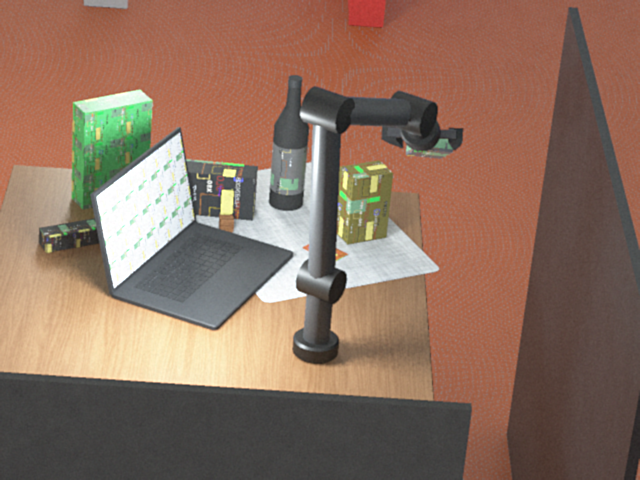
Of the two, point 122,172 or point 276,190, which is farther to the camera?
point 276,190

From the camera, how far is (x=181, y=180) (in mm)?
4364

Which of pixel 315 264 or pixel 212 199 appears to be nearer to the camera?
pixel 315 264

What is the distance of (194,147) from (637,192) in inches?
51.61

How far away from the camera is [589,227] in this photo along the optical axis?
3955 mm

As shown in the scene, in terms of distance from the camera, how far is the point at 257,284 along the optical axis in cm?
422.5

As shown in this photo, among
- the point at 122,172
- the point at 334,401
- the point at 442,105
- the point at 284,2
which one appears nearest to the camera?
the point at 334,401

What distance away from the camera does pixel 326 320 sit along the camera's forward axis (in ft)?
13.062

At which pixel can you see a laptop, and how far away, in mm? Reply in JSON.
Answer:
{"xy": [175, 245], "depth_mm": 4338}

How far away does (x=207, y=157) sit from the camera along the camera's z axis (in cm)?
611.6

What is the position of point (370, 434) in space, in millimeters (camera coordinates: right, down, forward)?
(82, 315, 3383)

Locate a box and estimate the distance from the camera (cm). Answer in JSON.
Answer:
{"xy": [223, 188], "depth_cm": 444.5}

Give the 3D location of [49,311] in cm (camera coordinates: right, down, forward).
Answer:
(-53.1, 14.0, 409.8)

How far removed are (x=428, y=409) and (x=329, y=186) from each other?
2.002 ft

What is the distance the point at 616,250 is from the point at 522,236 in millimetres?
2201

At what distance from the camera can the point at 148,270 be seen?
13.912 ft

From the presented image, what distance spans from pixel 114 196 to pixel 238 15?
117.71 inches

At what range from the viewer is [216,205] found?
14.652ft

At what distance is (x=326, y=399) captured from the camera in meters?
3.353
